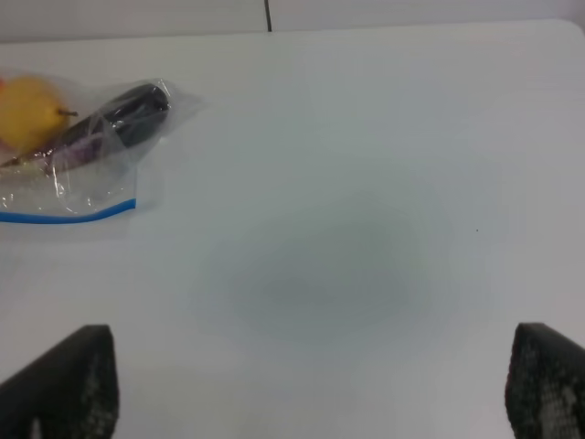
Which of the bag at 92,178 and the surface at 225,328 is at the greater distance from the camera?
Answer: The bag at 92,178.
From this vantage point, how far off is the surface at 550,293, in m?
Answer: 0.398 metres.
Could you check if the surface at 58,397 is closer to the camera than 0.05 metres?
Answer: No.
Distance from camera: which is greater, the surface at 519,206 or the surface at 317,383?
Answer: The surface at 519,206.
